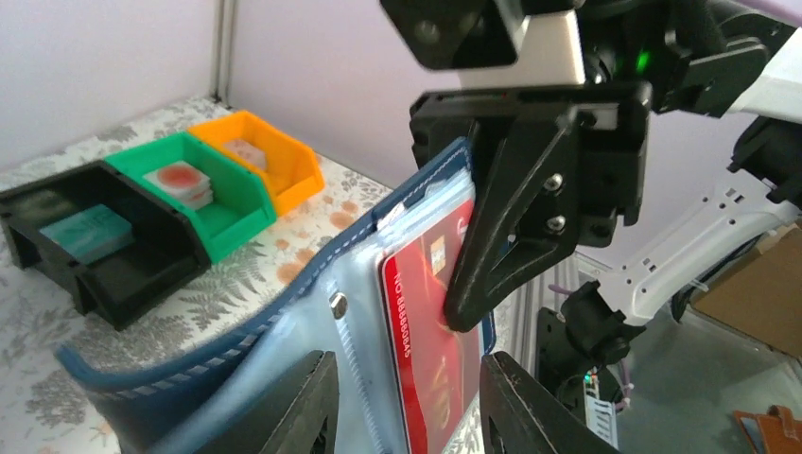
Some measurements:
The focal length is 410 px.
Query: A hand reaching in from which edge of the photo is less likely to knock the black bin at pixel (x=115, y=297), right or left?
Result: right
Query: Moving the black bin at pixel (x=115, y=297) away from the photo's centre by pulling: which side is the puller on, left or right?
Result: left
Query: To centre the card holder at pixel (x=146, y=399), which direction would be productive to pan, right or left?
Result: left
